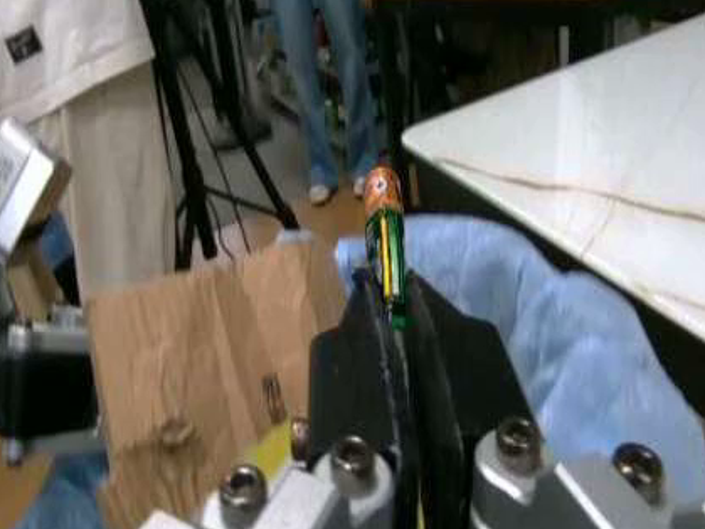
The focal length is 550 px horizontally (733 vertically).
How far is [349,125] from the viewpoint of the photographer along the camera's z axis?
97.79 inches

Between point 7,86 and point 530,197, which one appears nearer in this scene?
point 530,197

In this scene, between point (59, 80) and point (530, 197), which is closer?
point (530, 197)

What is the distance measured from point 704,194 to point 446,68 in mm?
2026

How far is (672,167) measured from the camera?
38.8 centimetres

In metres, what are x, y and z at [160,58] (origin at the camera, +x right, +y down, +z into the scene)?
(-0.326, -0.261, 0.923)

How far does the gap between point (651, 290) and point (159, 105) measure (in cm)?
81.2

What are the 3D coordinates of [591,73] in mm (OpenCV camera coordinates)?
(244, -146, 575)

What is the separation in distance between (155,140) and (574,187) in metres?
0.718

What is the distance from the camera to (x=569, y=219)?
1.202 ft

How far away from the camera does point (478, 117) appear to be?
0.546 meters

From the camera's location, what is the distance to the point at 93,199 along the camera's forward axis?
87.4cm

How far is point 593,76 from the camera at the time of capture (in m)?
0.562

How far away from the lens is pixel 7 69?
81.4 cm

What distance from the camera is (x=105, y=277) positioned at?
913 millimetres

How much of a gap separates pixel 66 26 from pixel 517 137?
0.682 metres

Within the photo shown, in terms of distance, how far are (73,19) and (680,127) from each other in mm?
796

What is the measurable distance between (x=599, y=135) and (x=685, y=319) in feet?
0.693

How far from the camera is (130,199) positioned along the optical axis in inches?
35.22

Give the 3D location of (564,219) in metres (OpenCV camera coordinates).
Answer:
(0.140, -0.022, 0.368)
